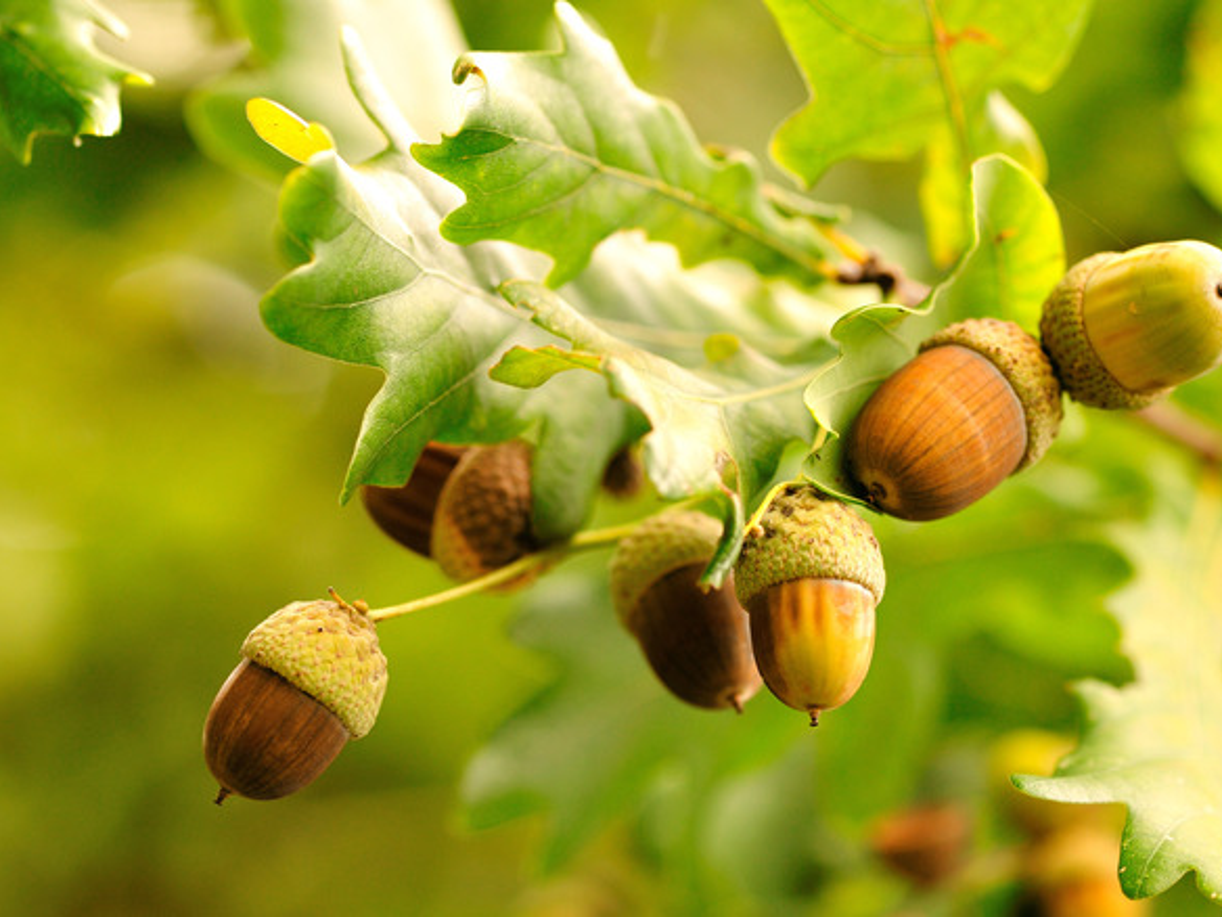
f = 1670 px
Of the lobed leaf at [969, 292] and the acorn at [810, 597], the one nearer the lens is the acorn.
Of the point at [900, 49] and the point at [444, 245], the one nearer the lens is the point at [444, 245].
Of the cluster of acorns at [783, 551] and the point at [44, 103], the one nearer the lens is the cluster of acorns at [783, 551].
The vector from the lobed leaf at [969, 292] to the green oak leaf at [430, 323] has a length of 7.0cm.
